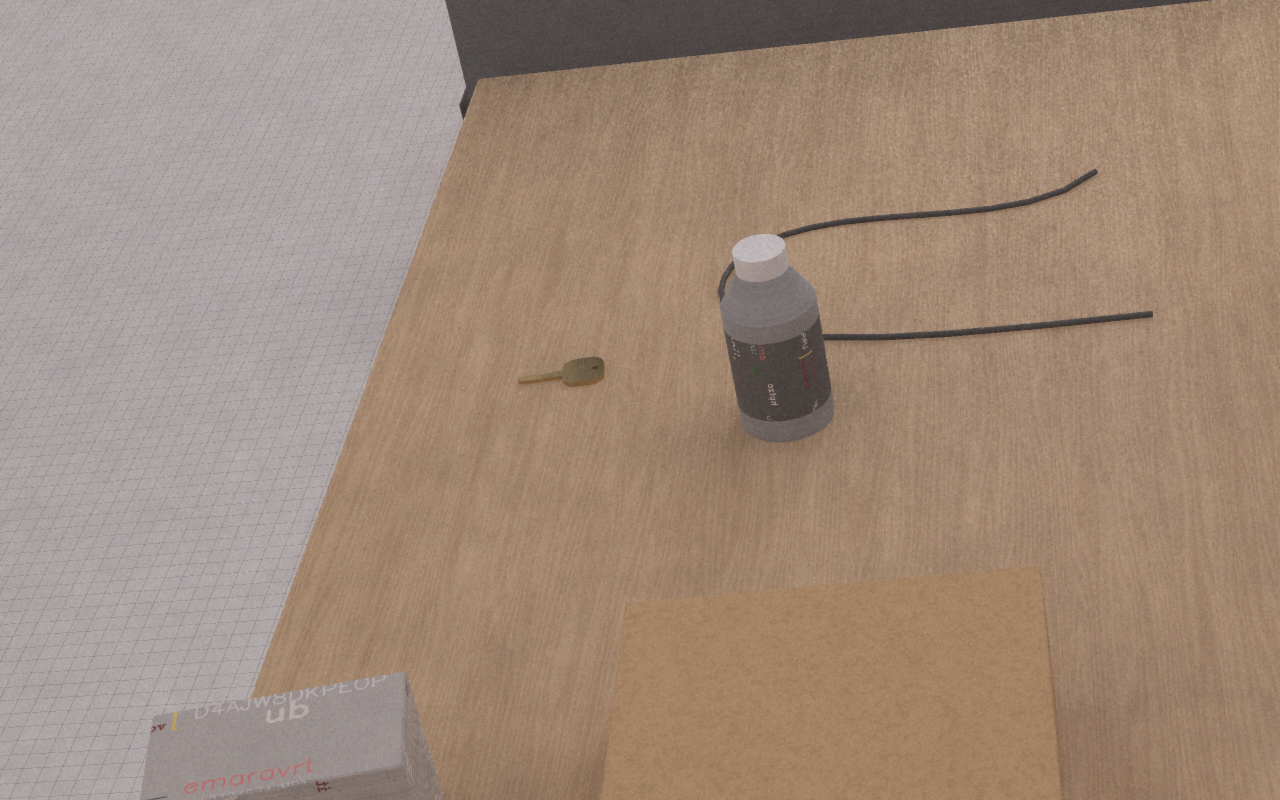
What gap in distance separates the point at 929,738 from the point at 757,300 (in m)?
0.37

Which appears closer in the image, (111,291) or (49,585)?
(49,585)

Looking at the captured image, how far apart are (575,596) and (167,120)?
258.6cm

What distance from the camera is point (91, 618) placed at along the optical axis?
2.75 metres

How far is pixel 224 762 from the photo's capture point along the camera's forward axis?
115.1 centimetres

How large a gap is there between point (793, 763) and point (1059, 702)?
184mm

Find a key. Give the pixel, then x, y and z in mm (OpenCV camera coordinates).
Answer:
[573,373], at (-41, -16, 1521)

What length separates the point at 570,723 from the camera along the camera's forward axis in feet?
4.12

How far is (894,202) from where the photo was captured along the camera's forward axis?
1630 millimetres

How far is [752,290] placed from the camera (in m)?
1.38

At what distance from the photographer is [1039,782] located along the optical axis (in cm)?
104.6

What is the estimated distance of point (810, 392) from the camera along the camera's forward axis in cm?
141.3

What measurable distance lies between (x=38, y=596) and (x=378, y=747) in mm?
1751

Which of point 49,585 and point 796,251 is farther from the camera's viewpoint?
point 49,585

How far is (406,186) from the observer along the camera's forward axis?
3.46 m

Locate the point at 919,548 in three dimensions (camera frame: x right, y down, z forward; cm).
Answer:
(14.9, 7.9, 132.4)

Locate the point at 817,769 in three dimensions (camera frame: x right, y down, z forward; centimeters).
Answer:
(7.7, 16.0, 107.7)

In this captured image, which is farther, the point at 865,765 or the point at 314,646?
the point at 314,646
